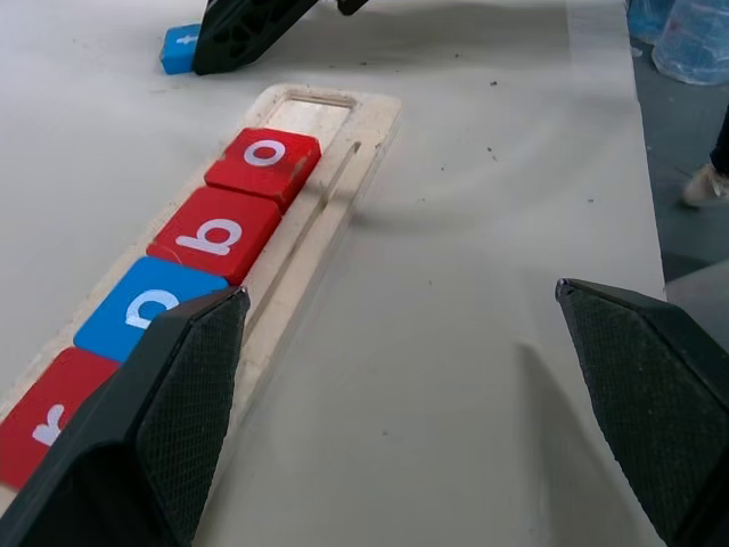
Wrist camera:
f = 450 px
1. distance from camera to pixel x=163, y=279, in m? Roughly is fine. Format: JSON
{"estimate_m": 0.12}
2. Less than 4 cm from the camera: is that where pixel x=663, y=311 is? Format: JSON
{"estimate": false}
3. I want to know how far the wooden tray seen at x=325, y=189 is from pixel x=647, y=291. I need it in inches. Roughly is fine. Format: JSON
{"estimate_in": 4}
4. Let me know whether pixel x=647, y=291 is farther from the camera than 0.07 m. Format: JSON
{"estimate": true}
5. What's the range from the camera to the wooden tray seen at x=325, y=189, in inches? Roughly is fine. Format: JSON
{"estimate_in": 6}
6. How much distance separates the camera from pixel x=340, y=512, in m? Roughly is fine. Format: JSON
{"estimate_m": 0.09}
